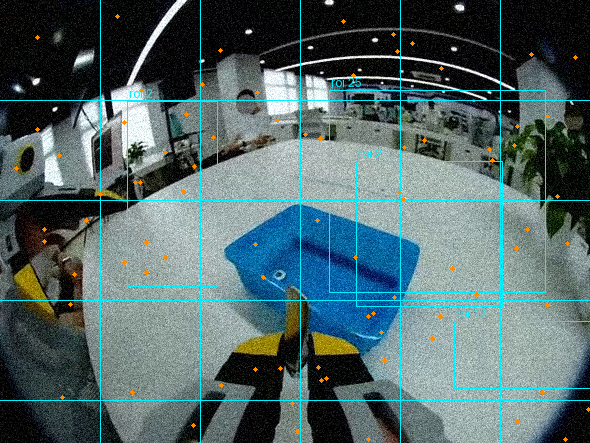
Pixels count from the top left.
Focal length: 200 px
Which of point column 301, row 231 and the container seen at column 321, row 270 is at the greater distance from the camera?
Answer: point column 301, row 231
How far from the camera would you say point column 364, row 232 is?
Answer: ~21.2 cm
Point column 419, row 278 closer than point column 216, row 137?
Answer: yes
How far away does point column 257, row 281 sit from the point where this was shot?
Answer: ~18.0 cm
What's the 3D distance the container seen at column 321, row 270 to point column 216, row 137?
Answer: ~470.4 cm
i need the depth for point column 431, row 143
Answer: ~352.7 cm
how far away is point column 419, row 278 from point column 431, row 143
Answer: ~480.8 cm
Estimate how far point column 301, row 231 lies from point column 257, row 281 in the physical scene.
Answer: ~10.9 cm
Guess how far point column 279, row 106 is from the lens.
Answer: ~480.7 cm
